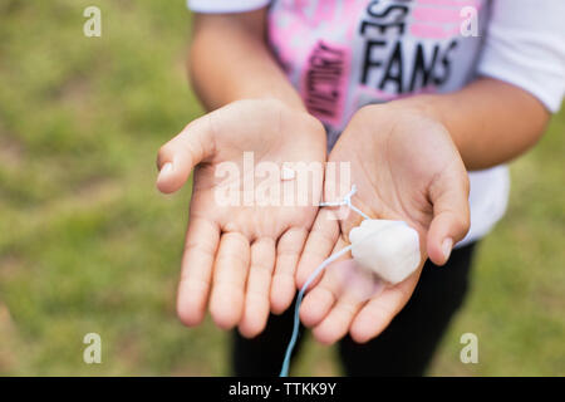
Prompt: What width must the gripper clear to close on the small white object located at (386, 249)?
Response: Approx. 0.045 metres

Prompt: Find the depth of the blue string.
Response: Approx. 0.546 metres

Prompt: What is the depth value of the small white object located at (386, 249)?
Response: Approx. 0.549 metres

